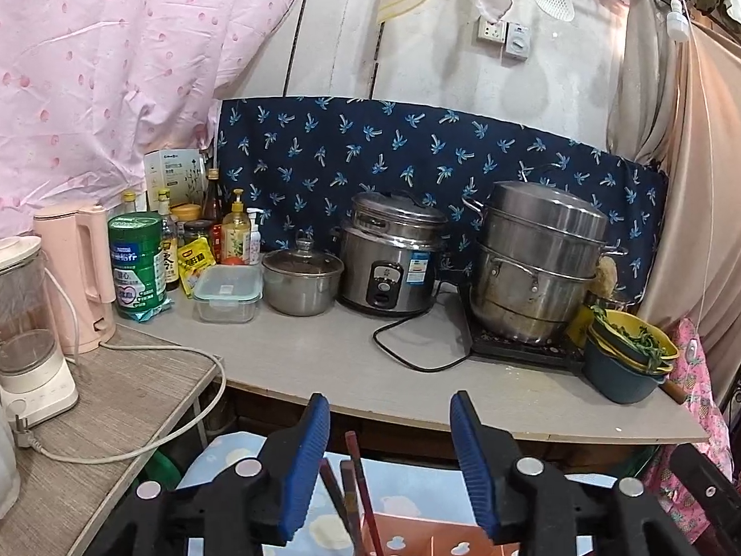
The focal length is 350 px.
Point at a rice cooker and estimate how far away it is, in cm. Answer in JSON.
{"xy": [392, 243], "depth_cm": 74.0}
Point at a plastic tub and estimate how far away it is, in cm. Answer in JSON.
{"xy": [227, 292], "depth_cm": 65.8}
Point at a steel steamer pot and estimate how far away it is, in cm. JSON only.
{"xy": [541, 238], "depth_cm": 62.2}
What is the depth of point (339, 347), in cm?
67.7
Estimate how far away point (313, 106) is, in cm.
87.7
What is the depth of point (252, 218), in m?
0.932
